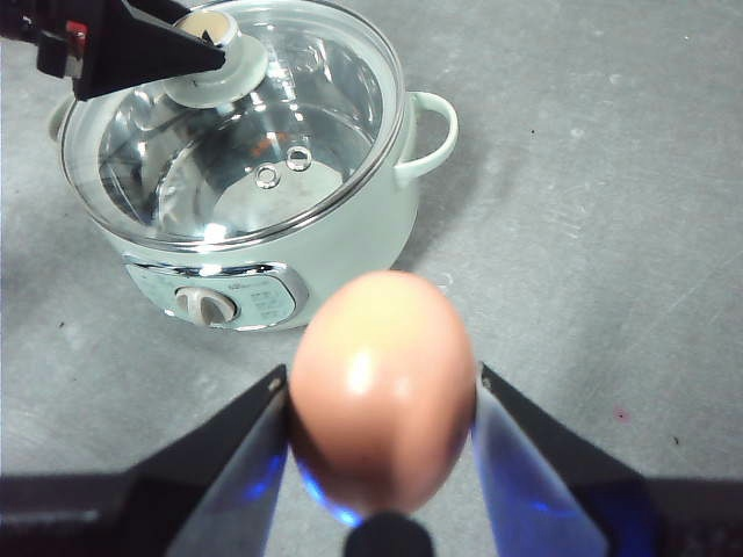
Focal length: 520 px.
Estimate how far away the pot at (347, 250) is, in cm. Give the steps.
True size ≈ 23.3 cm
Opposite edges: (124, 263), (397, 57)
Apparent size = √((397 − 124)² + (263 − 57)²) = 342 px
Depth = focal length × true size / apparent size = 520 × 23.3 / 342 = 35.4 cm
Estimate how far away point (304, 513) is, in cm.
35.9
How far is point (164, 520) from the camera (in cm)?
6.5
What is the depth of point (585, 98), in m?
0.520
